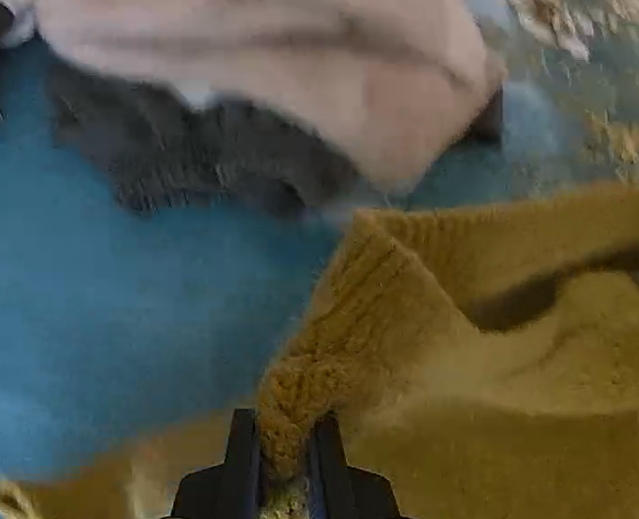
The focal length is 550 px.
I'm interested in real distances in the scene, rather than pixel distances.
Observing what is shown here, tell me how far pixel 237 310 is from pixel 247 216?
70 mm

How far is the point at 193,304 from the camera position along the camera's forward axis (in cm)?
32.0

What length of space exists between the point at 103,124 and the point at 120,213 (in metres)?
0.059

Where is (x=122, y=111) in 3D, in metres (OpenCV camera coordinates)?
(-0.123, -0.094, 0.323)

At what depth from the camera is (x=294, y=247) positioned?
36.1cm

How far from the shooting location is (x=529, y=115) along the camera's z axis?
510 mm

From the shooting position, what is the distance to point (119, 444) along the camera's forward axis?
0.868 feet

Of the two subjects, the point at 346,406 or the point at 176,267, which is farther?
the point at 176,267

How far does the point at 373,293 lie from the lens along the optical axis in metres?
0.120

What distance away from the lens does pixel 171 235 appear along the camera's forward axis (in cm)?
34.1

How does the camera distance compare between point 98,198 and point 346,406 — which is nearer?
point 346,406

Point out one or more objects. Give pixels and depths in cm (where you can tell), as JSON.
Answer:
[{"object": "mustard-yellow knit sweater", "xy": [555, 366]}, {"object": "beige garment", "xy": [268, 25], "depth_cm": 29.6}]

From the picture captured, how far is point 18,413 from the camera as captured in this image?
0.841 feet

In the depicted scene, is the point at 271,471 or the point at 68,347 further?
the point at 68,347

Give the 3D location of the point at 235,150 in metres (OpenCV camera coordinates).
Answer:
(-0.048, -0.064, 0.314)

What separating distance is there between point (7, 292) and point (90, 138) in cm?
11.0

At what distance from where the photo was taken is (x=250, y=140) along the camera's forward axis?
311 mm

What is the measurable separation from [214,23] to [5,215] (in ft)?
0.589
